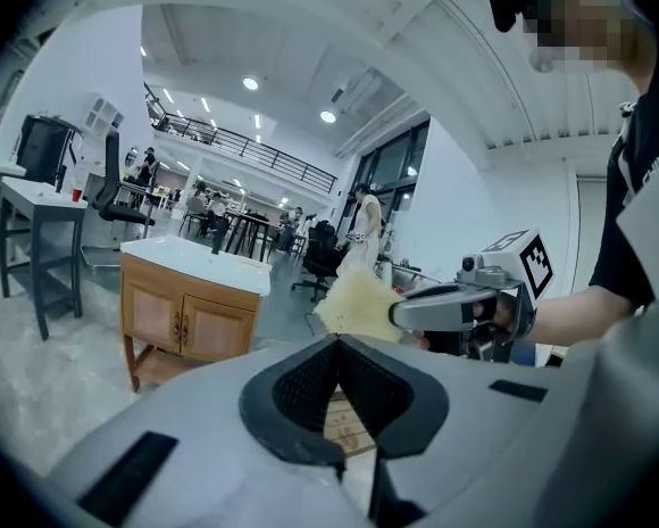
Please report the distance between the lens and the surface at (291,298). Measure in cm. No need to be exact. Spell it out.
two hundred seven centimetres

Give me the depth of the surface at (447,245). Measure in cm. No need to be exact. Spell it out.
one hundred ninety-nine centimetres

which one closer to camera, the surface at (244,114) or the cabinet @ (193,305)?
the cabinet @ (193,305)

